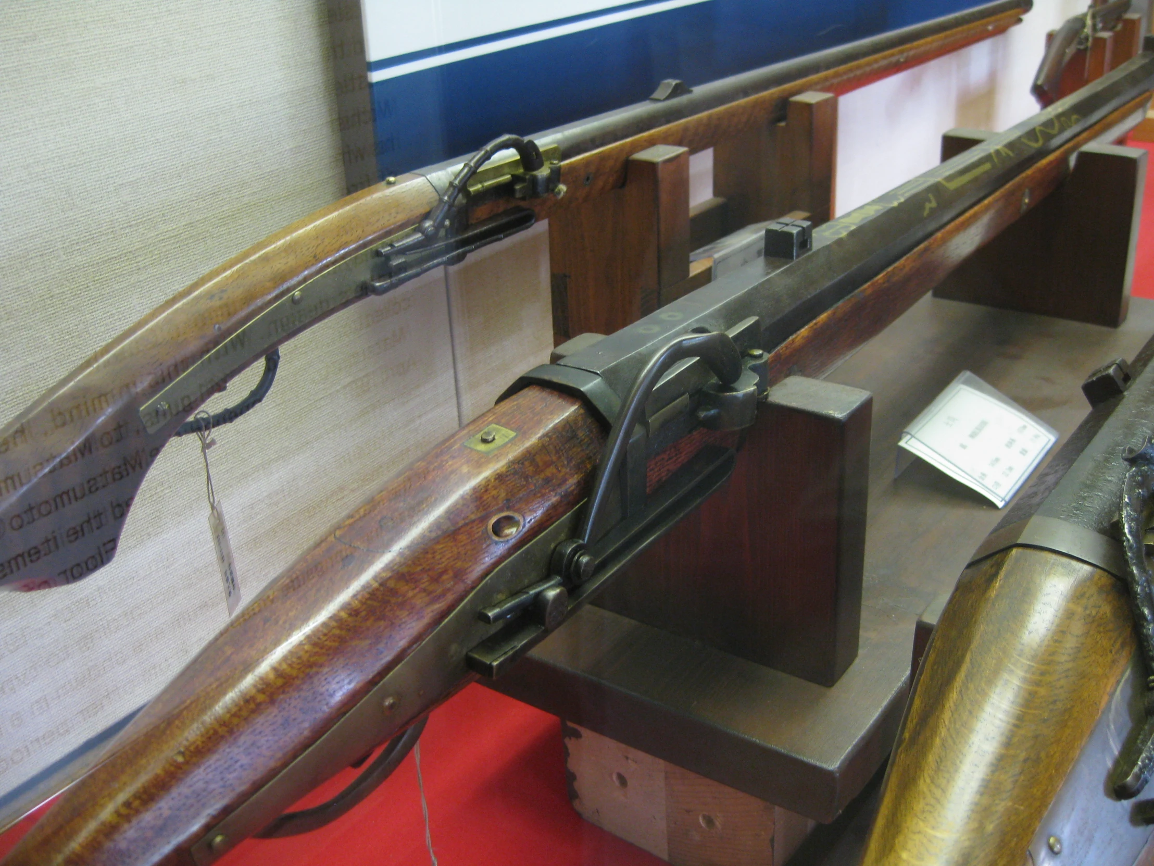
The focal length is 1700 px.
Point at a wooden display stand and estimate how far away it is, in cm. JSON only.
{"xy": [772, 543], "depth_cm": 83.0}
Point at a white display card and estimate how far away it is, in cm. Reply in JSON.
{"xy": [980, 437], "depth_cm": 102.3}
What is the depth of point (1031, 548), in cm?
69.0
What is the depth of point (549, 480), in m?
0.727
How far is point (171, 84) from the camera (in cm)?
78.3
